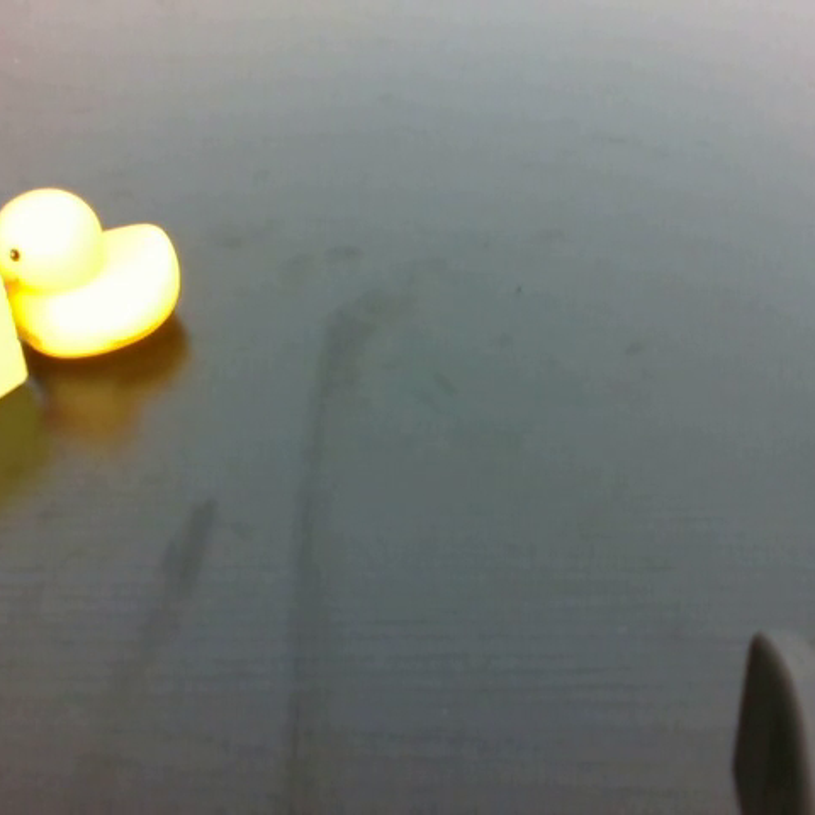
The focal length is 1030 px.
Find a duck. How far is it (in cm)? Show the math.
Location: (80, 270)
Edges: (52, 189), (120, 346)
Size in pixels = √((120 − 52)² + (346 − 189)²) = 171 px
Real size ≈ 5.6 cm
Depth = focal length × real size / size in pixels = 1030 × 5.6 / 171 = 33.7 cm
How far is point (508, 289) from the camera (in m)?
0.40
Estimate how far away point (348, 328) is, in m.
0.38
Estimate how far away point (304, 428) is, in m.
0.34
